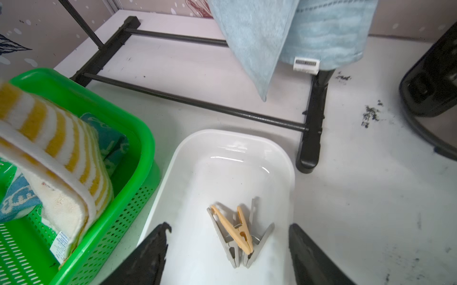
Q1. Horizontal and vertical move so the jaws point at the tan clothespin at pixel (240,234)? I need it in centimeters.
A1. right 2 cm, down 11 cm

Q2. How much farther forward along the approach axis is the basket at pixel (138,169) than the fingertips? I need it in centimeters.
A2. 9 cm

Q3. What's the along-axis gap between the gripper tips and the blue towel at pixel (270,30)? I need it in centimeters.
A3. 15 cm

Q4. Is the pointing axis of your fingers within 3 cm of the white tray at pixel (227,167)?
A4. no

